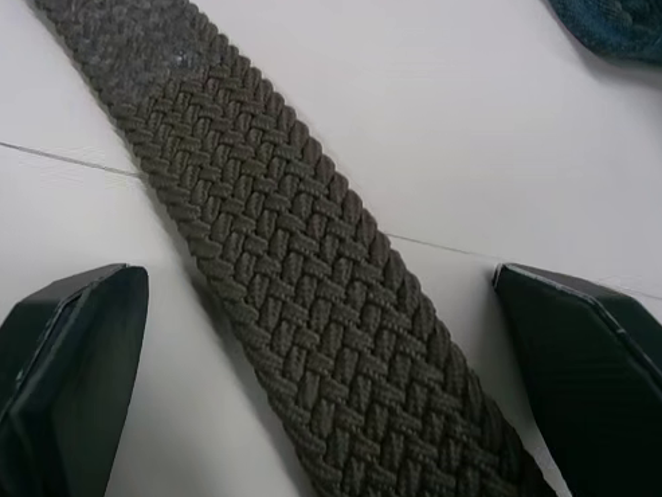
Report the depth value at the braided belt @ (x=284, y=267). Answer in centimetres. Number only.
8.5
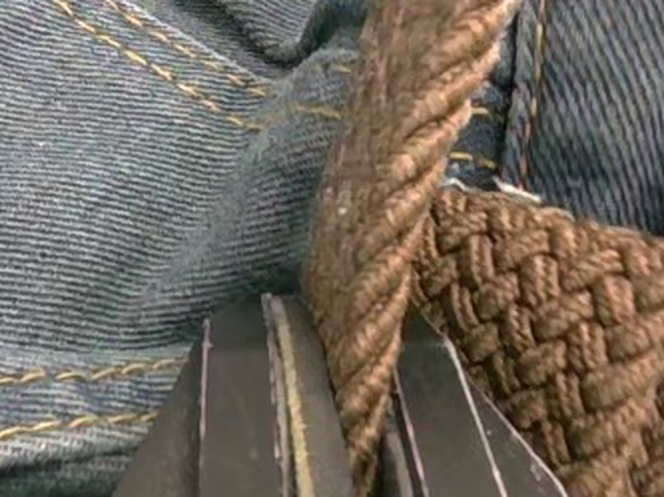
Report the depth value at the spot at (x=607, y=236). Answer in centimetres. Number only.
7.9
